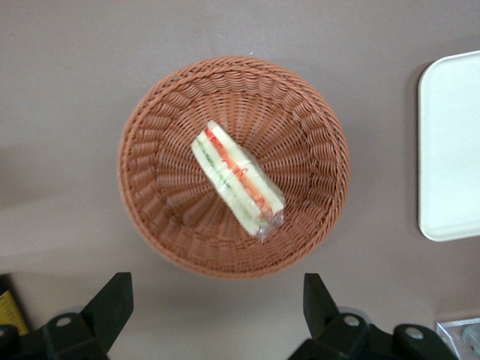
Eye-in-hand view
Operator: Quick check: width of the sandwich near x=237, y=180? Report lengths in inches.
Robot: Approx. 2.2 in.
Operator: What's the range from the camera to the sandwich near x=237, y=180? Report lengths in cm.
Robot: Approx. 32.6 cm.
